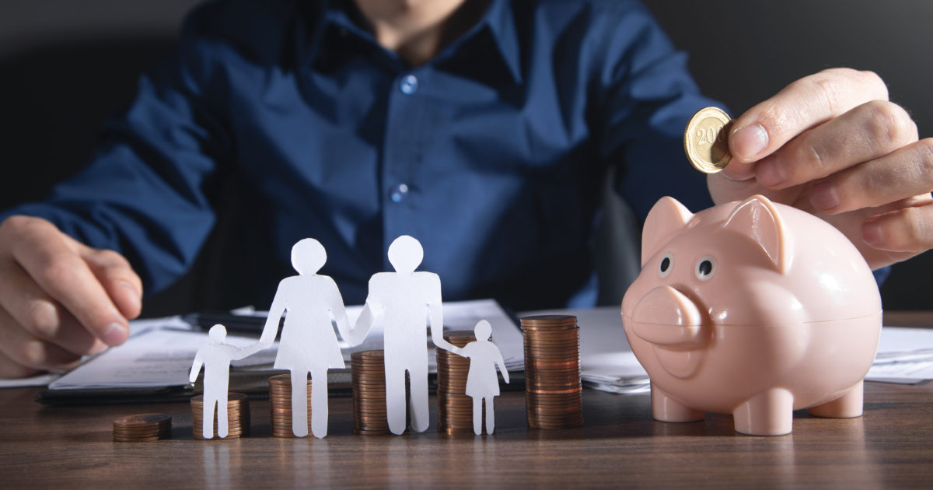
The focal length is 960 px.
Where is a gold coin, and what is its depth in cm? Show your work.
Location: (708, 140)
Edges: (707, 173), (709, 107)
Apparent size = sqrt((709 - 707)**2 + (173 - 107)**2) = 66 px
True size ~ 2.5 cm
Distance = focal length * true size / apparent size = 960 * 2.5 / 66 = 36.4 cm
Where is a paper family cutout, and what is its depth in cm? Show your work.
Location: (323, 353)
Edges: (197, 350), (489, 336)
Apparent size = sqrt((489 - 197)**2 + (350 - 336)**2) = 292 px
True size ~ 10.1 cm
Distance = focal length * true size / apparent size = 960 * 10.1 / 292 = 33.2 cm
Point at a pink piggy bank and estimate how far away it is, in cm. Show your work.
Location: (751, 316)
Edges: (639, 276), (872, 356)
Apparent size = sqrt((872 - 639)**2 + (356 - 276)**2) = 246 px
True size ~ 8.0 cm
Distance = focal length * true size / apparent size = 960 * 8.0 / 246 = 31.2 cm
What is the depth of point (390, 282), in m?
0.332
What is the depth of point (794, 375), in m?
0.308
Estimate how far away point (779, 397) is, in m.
0.311
